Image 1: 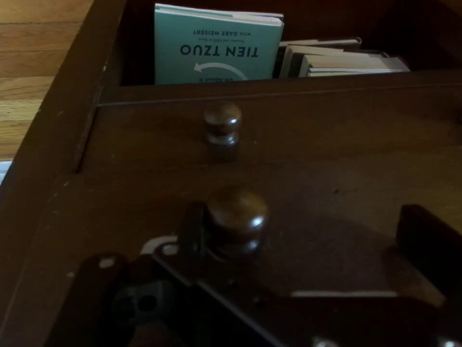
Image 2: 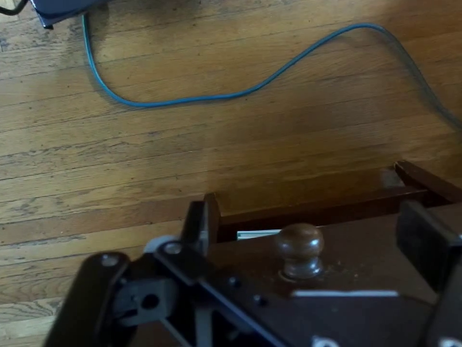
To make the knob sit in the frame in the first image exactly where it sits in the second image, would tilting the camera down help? no
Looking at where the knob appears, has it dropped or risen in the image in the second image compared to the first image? dropped
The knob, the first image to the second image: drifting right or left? right
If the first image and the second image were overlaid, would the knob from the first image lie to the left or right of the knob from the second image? left
